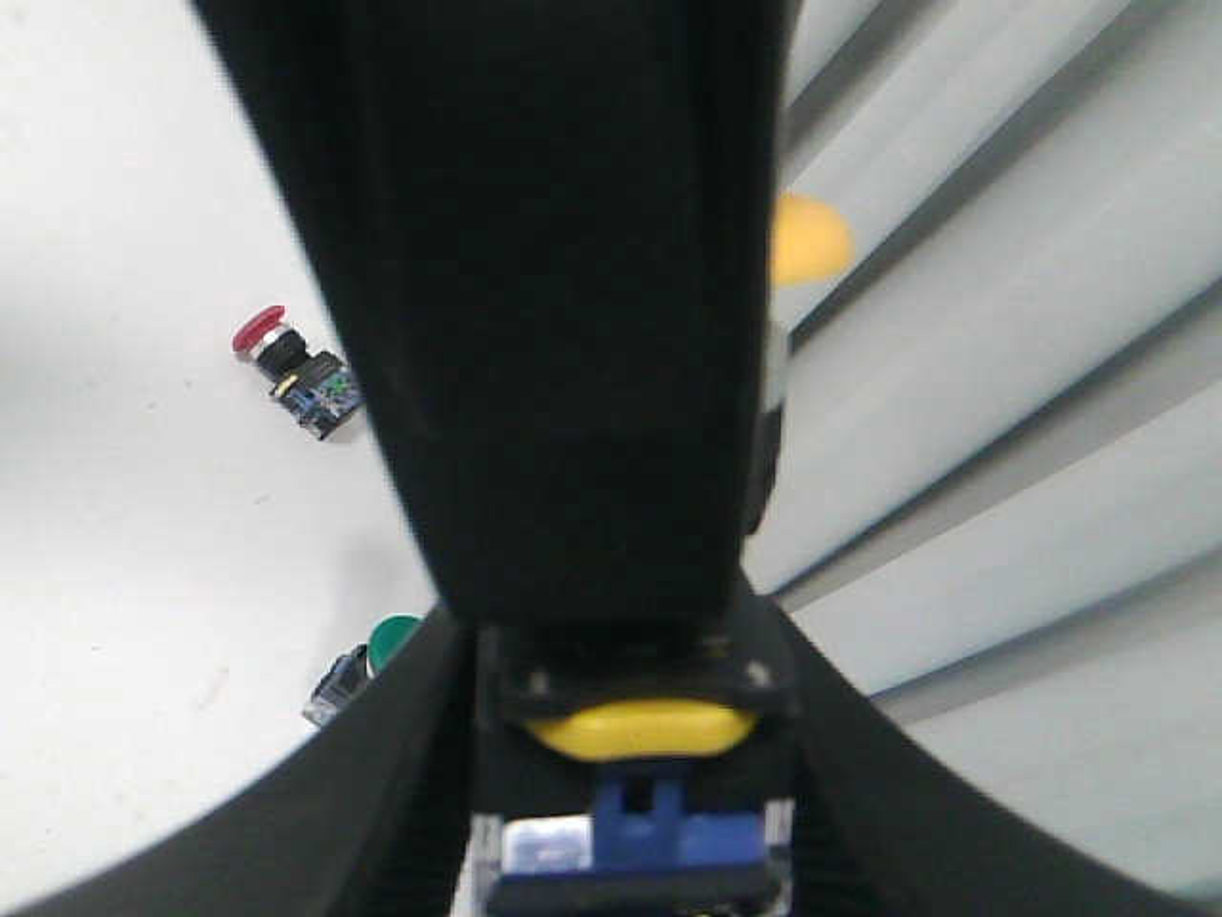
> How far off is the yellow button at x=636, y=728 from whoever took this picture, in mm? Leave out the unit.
85
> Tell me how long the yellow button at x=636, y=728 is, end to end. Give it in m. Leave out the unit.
0.020
